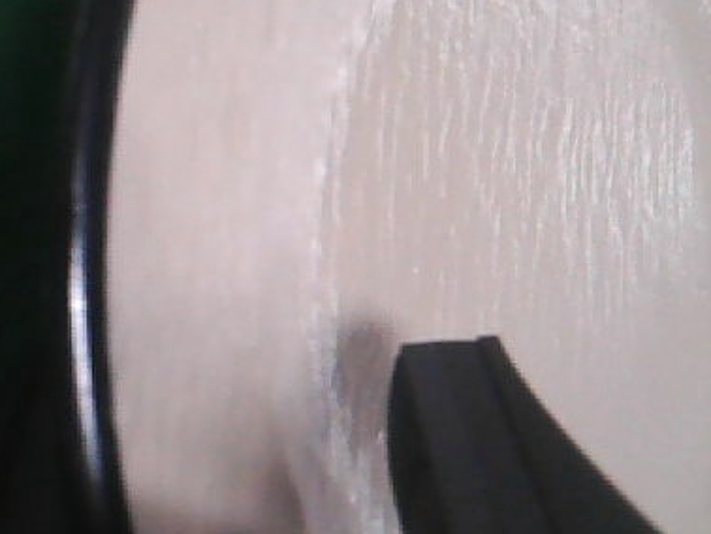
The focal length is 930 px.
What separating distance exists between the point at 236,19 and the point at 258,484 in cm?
5.5

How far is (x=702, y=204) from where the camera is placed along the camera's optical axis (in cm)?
19.2

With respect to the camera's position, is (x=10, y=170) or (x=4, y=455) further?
(x=10, y=170)

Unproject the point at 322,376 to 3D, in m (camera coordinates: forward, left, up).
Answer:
(0.123, 0.004, -0.014)

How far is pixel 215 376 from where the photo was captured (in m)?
0.107

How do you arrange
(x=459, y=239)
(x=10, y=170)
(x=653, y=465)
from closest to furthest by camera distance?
(x=10, y=170)
(x=459, y=239)
(x=653, y=465)

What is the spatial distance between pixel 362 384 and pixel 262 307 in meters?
0.020

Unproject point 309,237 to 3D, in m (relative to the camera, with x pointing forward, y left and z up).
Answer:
(0.122, 0.006, 0.004)

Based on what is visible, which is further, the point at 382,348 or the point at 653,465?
the point at 653,465

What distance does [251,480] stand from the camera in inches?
4.38

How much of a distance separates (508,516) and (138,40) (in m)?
0.058

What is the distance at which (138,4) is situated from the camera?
94mm

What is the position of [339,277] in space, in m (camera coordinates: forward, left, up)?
(0.126, 0.002, -0.001)

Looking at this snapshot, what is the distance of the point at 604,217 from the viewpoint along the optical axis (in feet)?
0.544

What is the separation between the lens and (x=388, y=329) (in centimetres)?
13.1

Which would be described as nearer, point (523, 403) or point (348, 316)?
point (523, 403)

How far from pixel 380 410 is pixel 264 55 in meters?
0.051

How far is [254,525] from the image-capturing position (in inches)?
4.38

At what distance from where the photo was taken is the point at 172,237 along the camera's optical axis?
0.332 ft

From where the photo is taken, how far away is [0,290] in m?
0.117

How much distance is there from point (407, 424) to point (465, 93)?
59 millimetres

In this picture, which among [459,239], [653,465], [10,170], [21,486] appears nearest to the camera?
[21,486]
